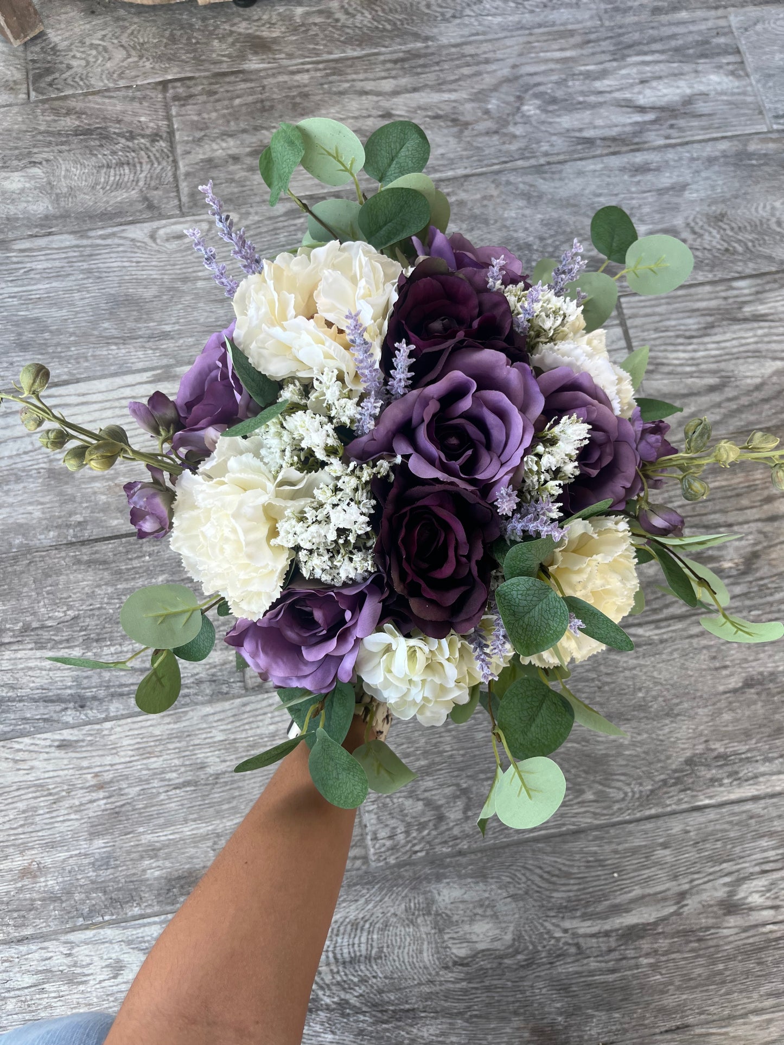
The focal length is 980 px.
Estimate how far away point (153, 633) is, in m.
0.52
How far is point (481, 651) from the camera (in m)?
0.51
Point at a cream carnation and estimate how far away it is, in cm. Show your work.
Pixel: (238, 524)
Edges: (234, 614), (242, 440)
Span in the image = √((242 − 234)² + (614 − 440)²) = 174 px
Actual span ≈ 8.7 cm
Distance = focal length × actual span ÷ span in the image = 980 × 8.7 ÷ 174 = 49.0 cm
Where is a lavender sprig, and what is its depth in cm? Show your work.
Pixel: (231, 233)
Edges: (202, 185), (255, 271)
Span in the image = √((255 − 202)² + (271 − 185)²) = 101 px
Actual span ≈ 5.3 cm
Distance = focal length × actual span ÷ span in the image = 980 × 5.3 ÷ 101 = 51.4 cm
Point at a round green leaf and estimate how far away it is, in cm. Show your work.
Pixel: (161, 615)
Edges: (120, 616), (201, 615)
Span in the image = √((201 − 120)² + (616 − 615)²) = 81 px
Actual span ≈ 4.3 cm
Distance = focal length × actual span ÷ span in the image = 980 × 4.3 ÷ 81 = 52.0 cm
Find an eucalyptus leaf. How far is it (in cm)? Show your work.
Pixel: (90, 662)
Edges: (46, 658), (129, 667)
Span in the image = √((129 − 46)² + (667 − 658)²) = 83 px
Actual span ≈ 4.7 cm
Distance = focal length × actual span ÷ span in the image = 980 × 4.7 ÷ 83 = 55.5 cm
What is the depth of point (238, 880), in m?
0.59
